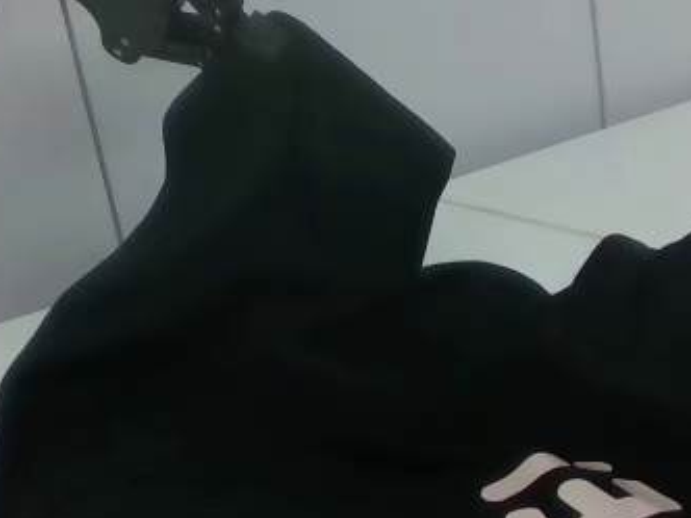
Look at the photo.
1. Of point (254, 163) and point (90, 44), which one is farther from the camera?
Point (90, 44)
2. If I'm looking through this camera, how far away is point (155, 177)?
Approx. 0.883 m
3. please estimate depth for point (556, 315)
Approx. 0.540 m
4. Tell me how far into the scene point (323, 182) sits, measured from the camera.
Approx. 0.550 m
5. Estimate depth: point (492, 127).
Approx. 0.991 m
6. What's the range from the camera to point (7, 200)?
Approx. 0.842 m
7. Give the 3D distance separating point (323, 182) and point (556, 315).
Approx. 0.115 m
